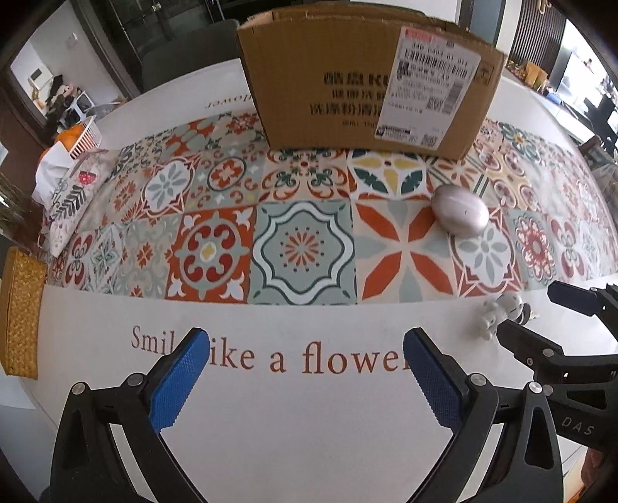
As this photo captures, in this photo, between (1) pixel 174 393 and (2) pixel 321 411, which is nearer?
(1) pixel 174 393

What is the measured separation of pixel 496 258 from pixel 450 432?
0.563ft

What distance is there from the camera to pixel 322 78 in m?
0.157

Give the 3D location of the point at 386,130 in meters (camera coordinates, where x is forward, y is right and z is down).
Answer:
(0.205, 0.081, -0.135)

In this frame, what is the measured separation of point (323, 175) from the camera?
9.31 inches

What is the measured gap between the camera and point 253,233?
0.725 ft

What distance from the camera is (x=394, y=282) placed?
19.0 cm

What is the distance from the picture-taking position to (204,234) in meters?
0.228

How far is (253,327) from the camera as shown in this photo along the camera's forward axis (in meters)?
0.191

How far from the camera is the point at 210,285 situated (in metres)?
0.208

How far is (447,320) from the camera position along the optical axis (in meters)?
0.173

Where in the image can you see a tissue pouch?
[65,194]

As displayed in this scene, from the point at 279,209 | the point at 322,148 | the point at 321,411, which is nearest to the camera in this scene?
the point at 321,411

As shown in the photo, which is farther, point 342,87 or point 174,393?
point 342,87

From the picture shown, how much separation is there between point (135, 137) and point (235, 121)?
0.836ft

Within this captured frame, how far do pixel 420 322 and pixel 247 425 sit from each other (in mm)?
169

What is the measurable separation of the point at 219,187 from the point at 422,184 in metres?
0.224

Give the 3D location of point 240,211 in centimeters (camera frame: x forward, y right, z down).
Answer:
(23.3, -6.7, -5.3)

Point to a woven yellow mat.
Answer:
(19, 310)
